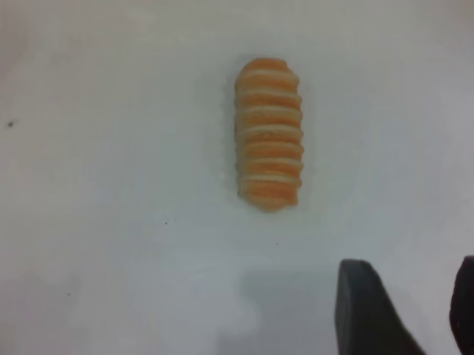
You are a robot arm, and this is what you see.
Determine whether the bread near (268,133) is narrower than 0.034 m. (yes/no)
no
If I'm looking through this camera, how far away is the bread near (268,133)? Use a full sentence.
In camera coordinates, the bread near (268,133) has a depth of 0.407 m.
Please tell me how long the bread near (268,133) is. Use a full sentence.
A ruler laid along the bread near (268,133) would read about 0.148 m.
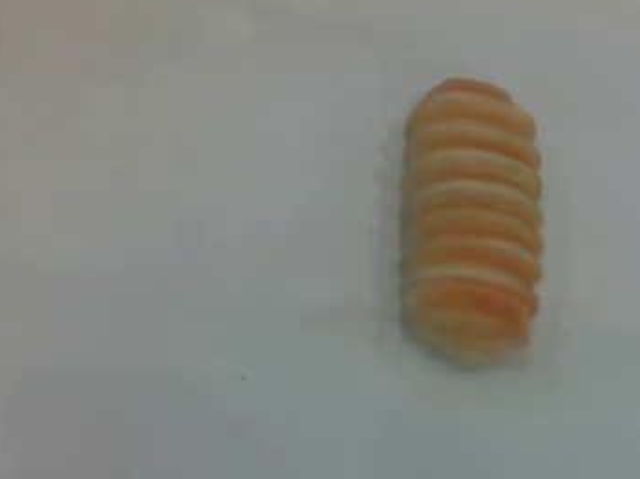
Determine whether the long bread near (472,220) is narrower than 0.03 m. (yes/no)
no
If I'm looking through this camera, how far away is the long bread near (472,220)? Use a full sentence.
In camera coordinates, the long bread near (472,220) has a depth of 0.479 m.
